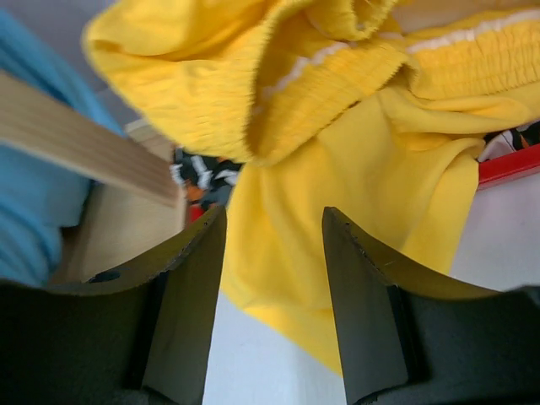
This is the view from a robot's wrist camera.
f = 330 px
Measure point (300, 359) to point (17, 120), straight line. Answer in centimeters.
30 centimeters
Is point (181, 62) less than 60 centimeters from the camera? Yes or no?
Yes
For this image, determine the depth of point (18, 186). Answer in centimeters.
37 centimeters
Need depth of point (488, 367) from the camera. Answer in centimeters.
4 centimeters
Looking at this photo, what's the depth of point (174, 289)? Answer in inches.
3 inches
